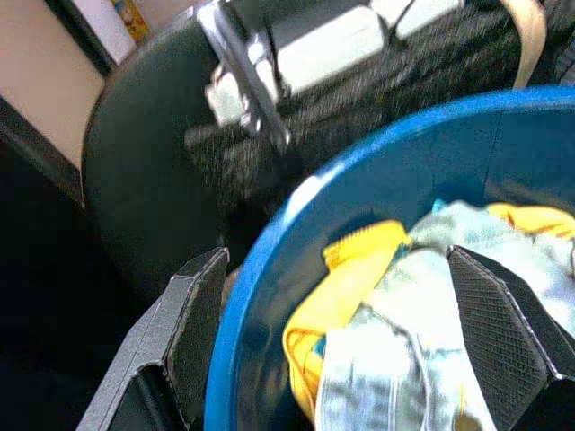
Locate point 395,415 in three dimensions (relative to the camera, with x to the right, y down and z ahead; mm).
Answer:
(53, 101, 184)

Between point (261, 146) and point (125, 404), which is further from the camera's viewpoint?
point (261, 146)

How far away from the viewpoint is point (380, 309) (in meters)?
0.232

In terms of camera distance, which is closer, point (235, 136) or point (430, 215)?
point (235, 136)

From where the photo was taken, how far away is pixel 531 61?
0.759 ft

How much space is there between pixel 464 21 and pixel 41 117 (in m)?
0.720

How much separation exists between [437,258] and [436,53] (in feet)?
0.439

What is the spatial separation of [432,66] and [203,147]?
0.147 meters

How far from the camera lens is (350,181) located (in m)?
0.221

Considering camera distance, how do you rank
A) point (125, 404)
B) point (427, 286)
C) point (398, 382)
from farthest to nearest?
point (427, 286), point (398, 382), point (125, 404)

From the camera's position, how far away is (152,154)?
26.2 centimetres

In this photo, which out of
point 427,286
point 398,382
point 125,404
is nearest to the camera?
point 125,404

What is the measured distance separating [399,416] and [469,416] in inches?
1.43

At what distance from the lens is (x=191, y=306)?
7.7cm

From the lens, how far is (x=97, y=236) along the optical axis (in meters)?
0.276

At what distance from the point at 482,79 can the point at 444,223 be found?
0.320 feet

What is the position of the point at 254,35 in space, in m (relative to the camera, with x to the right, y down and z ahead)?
(-0.024, -0.117, 0.234)

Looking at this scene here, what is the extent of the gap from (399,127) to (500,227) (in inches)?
4.02

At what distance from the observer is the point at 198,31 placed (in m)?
0.241

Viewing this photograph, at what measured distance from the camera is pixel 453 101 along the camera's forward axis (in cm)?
23.1

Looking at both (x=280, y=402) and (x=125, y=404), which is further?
(x=280, y=402)

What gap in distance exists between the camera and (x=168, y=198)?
27.4 centimetres

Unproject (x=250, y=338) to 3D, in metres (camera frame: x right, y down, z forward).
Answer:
(-0.021, 0.063, 0.185)
